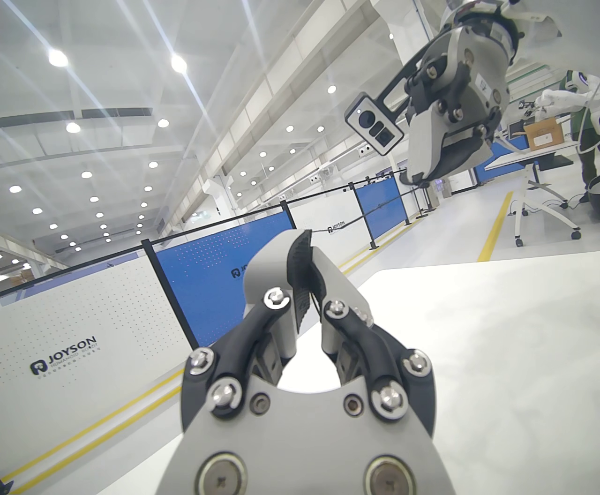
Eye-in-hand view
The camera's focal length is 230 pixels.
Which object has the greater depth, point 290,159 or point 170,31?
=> point 290,159
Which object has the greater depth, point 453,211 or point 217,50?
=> point 453,211
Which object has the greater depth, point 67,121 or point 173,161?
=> point 173,161
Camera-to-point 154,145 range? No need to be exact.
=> 4.2 m
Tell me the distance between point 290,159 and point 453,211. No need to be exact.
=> 3.8 m
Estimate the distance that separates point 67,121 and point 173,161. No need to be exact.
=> 1.8 m
